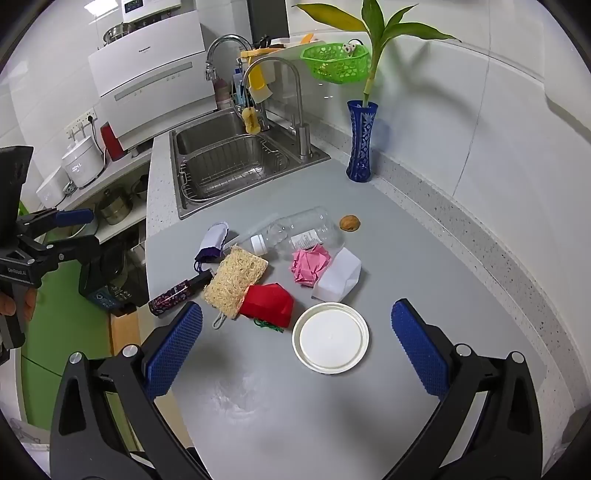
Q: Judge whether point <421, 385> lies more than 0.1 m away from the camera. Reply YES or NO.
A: YES
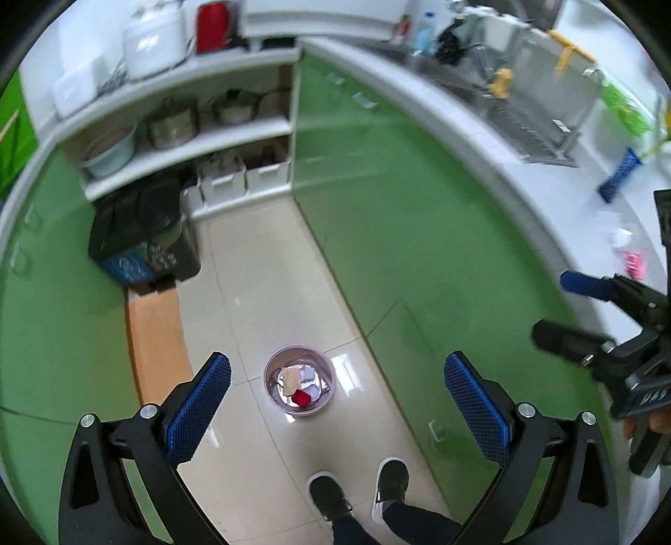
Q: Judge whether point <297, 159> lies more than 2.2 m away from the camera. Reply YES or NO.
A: NO
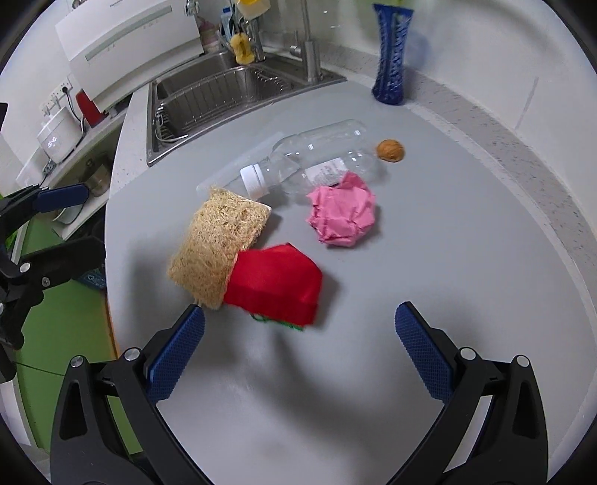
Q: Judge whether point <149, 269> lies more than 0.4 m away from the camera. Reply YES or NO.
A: NO
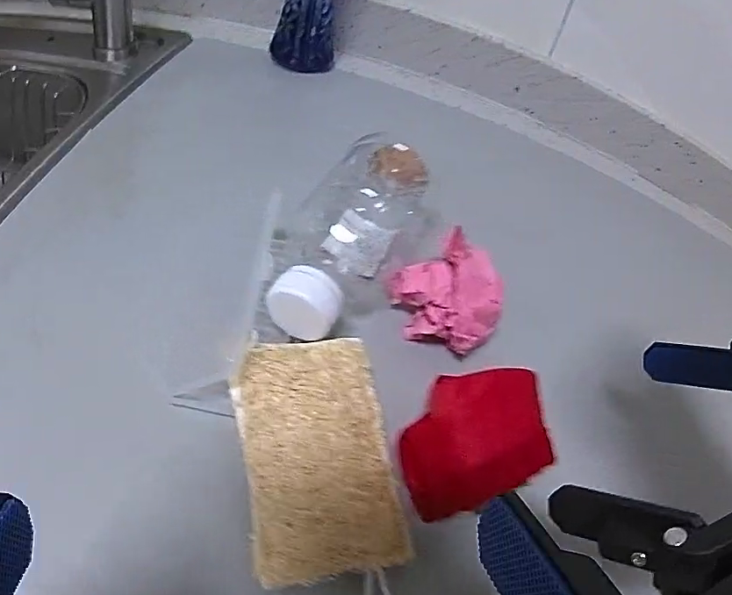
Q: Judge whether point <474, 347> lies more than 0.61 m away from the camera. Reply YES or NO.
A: NO
